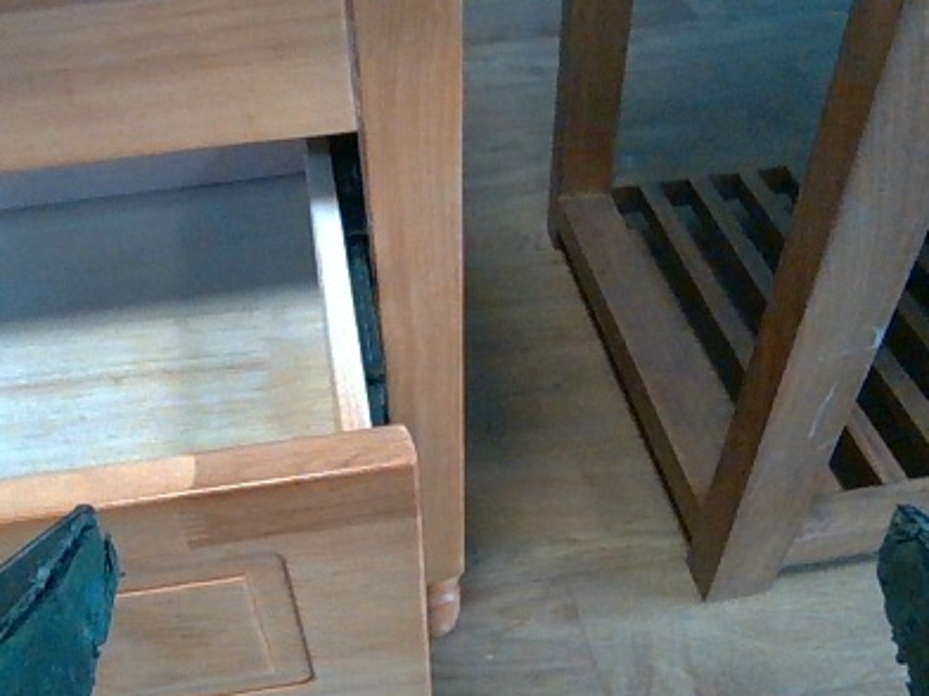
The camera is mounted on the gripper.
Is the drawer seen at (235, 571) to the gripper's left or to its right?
Left, no doubt.

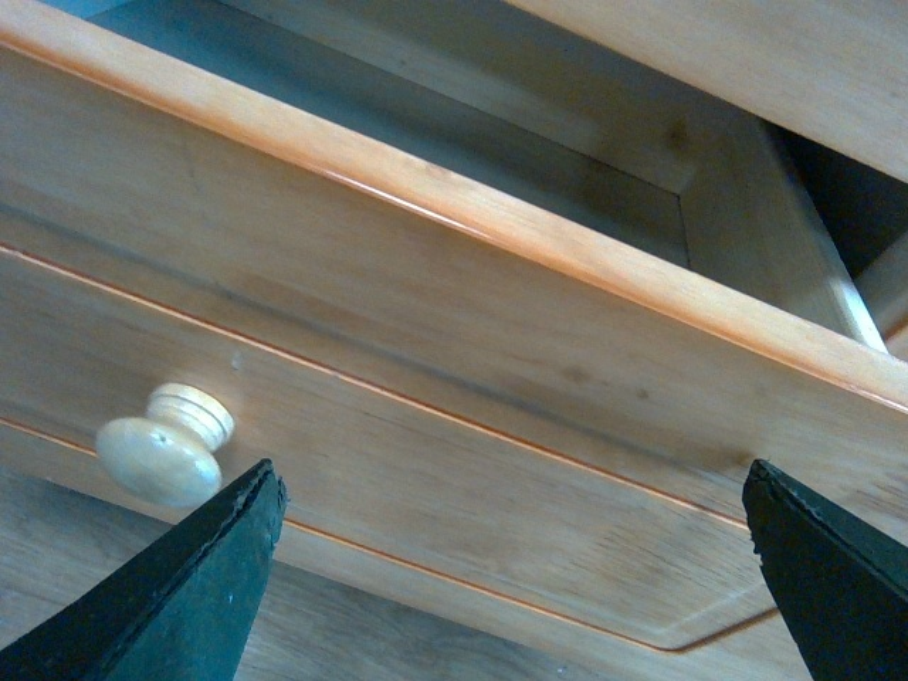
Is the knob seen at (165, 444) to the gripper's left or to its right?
Left, no doubt.

